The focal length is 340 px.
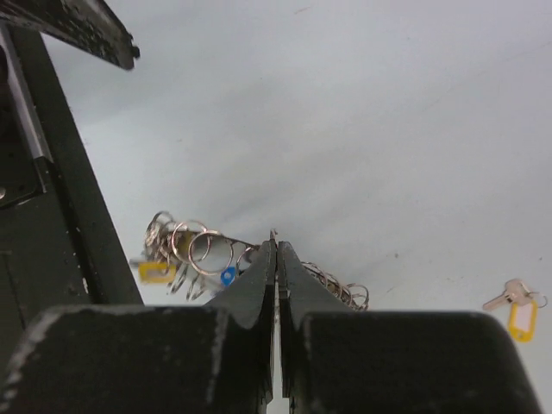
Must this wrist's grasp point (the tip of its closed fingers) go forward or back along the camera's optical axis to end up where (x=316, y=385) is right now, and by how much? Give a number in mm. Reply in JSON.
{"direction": "back", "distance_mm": 116}

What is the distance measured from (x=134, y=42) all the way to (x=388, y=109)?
32.6cm

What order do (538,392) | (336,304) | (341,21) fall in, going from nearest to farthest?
(336,304)
(538,392)
(341,21)

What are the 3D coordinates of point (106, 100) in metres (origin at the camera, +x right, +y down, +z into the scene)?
(-0.202, -0.126, 0.389)

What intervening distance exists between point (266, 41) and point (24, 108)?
0.957 ft

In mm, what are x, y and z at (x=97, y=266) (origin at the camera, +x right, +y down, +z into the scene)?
(-184, 57, 337)

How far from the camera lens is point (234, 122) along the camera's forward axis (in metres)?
0.39

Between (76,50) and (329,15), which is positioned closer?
(76,50)

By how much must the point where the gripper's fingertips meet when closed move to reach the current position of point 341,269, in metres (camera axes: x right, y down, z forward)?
(0.064, 0.045, 0.199)

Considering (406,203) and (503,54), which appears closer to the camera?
(406,203)

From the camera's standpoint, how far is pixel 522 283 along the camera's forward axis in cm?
35.5

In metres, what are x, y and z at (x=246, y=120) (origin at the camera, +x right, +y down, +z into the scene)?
(-0.039, -0.104, 0.393)

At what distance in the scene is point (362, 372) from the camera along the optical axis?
0.03 metres

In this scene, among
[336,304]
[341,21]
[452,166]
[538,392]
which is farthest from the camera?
[341,21]

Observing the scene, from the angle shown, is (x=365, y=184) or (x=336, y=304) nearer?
(x=336, y=304)

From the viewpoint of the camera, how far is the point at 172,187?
0.36 meters

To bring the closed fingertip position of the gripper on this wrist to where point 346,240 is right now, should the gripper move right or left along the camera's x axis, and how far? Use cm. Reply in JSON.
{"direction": "right", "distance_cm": 7.1}

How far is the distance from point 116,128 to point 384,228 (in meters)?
0.32

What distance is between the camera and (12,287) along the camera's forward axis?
315 mm

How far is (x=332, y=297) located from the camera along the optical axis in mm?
83

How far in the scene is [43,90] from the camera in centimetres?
39.3

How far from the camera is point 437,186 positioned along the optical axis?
1.264 ft

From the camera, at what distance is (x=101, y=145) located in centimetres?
37.2

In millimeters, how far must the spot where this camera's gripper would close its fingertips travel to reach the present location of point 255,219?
209

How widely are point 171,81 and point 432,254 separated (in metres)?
0.36

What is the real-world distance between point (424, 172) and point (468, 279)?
0.13 meters
